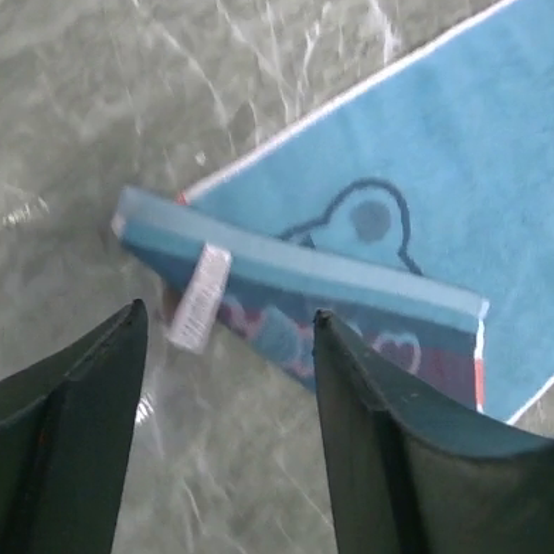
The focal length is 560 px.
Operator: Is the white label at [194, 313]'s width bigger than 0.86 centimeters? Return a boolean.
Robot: true
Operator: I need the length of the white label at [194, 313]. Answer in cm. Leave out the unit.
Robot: 5.7
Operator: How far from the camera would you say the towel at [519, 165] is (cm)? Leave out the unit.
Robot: 38.4
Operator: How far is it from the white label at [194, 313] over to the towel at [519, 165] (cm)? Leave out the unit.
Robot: 25.2
